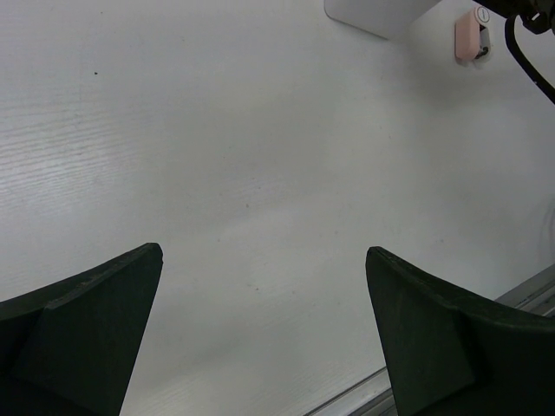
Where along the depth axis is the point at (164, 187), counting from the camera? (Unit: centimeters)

approx. 27.2 cm

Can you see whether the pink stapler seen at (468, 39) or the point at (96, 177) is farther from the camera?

the pink stapler seen at (468, 39)

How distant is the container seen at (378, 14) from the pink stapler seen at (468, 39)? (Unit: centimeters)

approx. 14.7 cm

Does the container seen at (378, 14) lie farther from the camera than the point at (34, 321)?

yes

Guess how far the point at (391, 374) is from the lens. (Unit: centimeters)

approx. 11.8 cm

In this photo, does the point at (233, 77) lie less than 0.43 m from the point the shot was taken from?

yes

